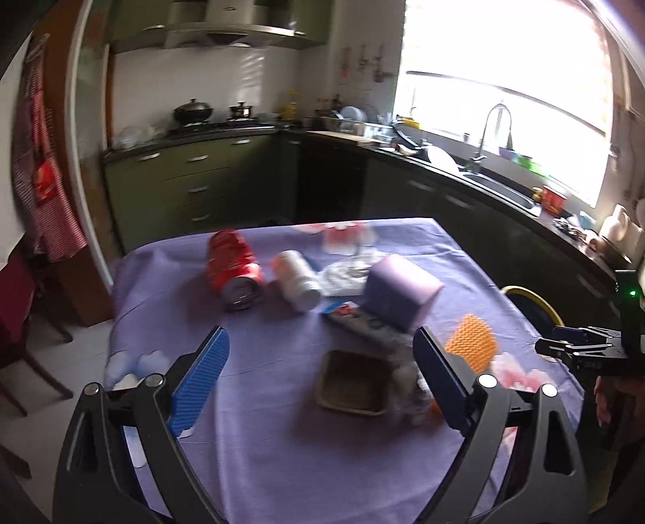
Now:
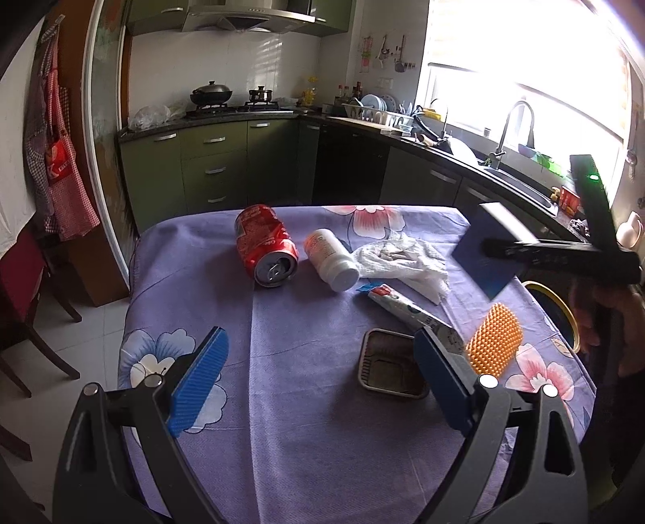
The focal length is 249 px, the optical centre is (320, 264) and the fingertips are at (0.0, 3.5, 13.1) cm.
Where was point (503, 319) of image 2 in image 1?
[475, 330]
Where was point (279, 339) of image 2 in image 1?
[246, 359]
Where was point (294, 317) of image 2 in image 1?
[260, 337]
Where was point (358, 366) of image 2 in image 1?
[319, 385]
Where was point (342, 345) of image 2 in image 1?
[305, 364]
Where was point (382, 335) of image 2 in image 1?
[343, 354]
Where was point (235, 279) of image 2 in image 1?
[205, 302]
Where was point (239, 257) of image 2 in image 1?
[209, 281]
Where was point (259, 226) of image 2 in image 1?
[227, 251]
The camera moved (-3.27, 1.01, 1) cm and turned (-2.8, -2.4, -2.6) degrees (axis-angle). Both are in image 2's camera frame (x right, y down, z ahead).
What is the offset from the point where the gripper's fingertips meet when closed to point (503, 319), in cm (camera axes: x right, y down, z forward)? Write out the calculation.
Same point in image 1: (475, 330)
Lens distortion: too large to triangulate
Depth ≈ 25.0 cm
Right of the camera ≈ 23.6 cm
Down from the camera ≈ 7.2 cm
From the fingertips = (right, down, depth) - fingertips = (23.6, 7.2, 25.0) - (0.0, 3.5, 13.1) = (23.6, 3.7, 11.9) cm
Between the fingers? no
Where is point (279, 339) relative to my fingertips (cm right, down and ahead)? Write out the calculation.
Same point in image 1: (246, 359)
Lens distortion: too large to triangulate
Depth ≈ 24.6 cm
Right of the camera ≈ -4.2 cm
Down from the camera ≈ 7.8 cm
From the fingertips = (right, down, depth) - fingertips = (-4.2, 7.8, 24.6) - (0.0, 3.5, 13.1) = (-4.2, 4.3, 11.5) cm
Between the fingers? no
